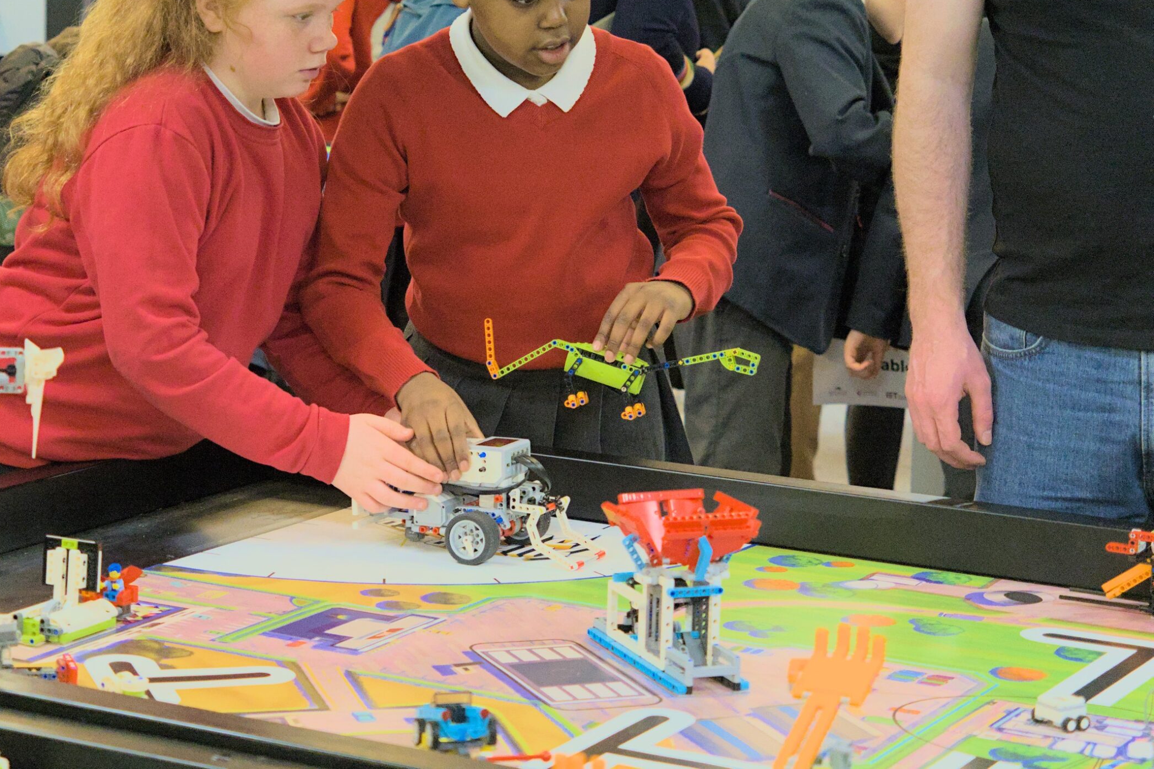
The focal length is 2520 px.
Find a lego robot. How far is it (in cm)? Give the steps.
Position in the image: (498, 509)
Edge pixels: (388, 511), (605, 551)
Size in the image = √((605 − 388)² + (551 − 511)²) = 221 px
Real size ≈ 21.1 cm
Distance = focal length × real size ÷ size in the image = 2520 × 21.1 ÷ 221 = 240.6 cm
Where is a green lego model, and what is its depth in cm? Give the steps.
Position in the image: (616, 369)
Edge pixels: (486, 363), (757, 372)
Size in the image = √((757 − 486)² + (372 − 363)²) = 271 px
Real size ≈ 28.2 cm
Distance = focal length × real size ÷ size in the image = 2520 × 28.2 ÷ 271 = 262.2 cm
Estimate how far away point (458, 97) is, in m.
2.728
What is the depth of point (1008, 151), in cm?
243.8
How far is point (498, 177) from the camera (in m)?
2.712
